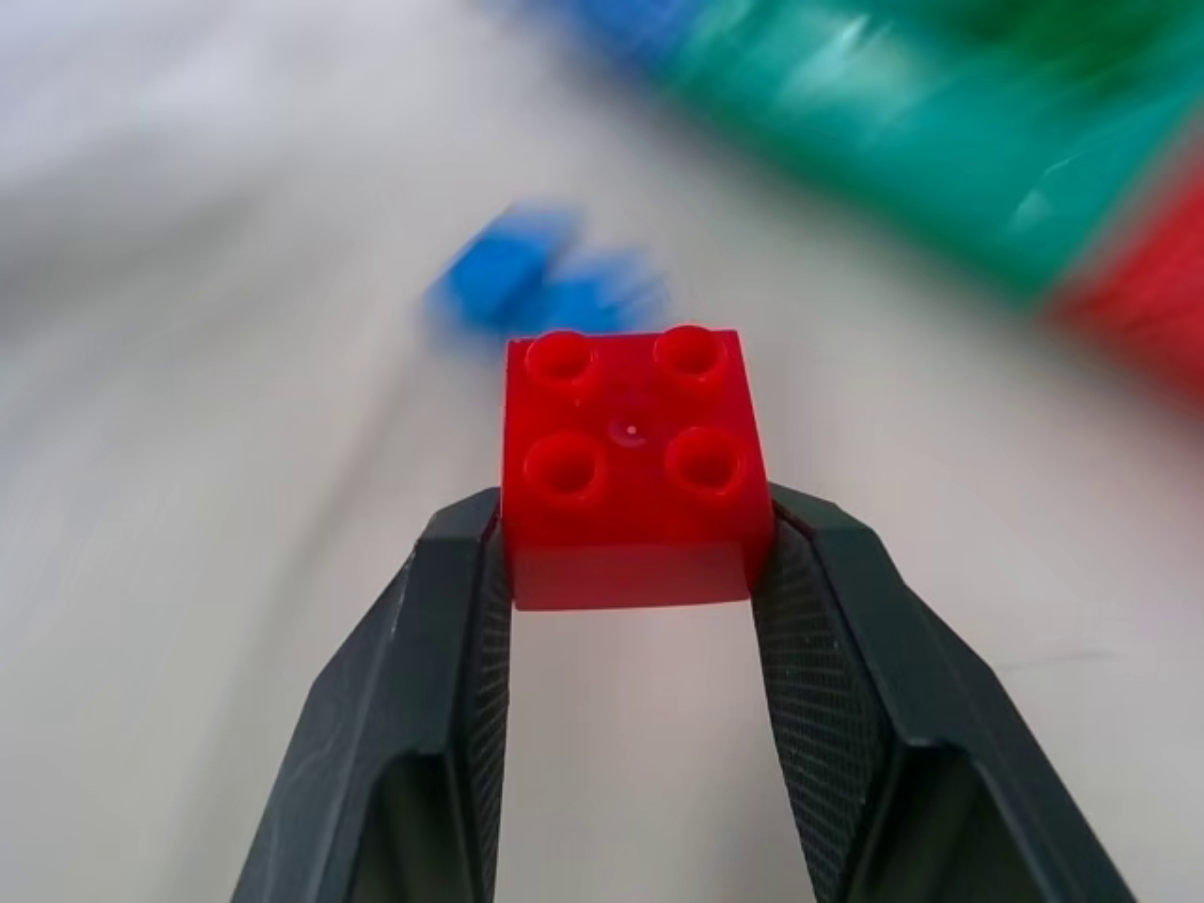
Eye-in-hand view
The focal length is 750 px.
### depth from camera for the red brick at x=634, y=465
8.6 cm

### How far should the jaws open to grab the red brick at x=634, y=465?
3.0 cm

